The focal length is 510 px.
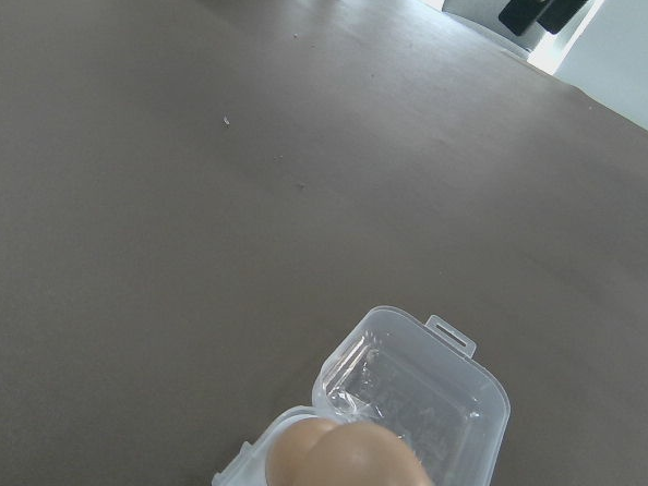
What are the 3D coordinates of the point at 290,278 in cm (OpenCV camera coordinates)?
(-2.3, 2.5, 35.6)

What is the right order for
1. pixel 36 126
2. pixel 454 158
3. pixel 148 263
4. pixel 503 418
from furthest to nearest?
1. pixel 454 158
2. pixel 36 126
3. pixel 148 263
4. pixel 503 418

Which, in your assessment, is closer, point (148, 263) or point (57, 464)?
point (57, 464)

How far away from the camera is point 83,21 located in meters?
0.52

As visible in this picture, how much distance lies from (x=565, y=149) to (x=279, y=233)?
1.737 ft

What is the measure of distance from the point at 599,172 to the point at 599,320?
34.2 centimetres

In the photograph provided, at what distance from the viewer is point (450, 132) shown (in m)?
0.64

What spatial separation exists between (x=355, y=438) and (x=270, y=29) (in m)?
0.63

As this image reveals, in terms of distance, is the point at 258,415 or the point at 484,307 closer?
the point at 258,415

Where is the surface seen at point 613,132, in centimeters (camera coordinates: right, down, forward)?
(50.1, -19.2, 87.5)

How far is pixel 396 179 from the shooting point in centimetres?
50.5

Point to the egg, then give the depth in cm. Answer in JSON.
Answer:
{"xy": [359, 464], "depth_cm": 14.9}

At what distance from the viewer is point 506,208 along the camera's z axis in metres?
0.54

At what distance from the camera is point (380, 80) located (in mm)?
678

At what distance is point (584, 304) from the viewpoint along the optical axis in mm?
457

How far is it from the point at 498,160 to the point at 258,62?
31.1 centimetres

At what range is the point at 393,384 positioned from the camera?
31.6cm

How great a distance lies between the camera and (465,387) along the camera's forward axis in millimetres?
319
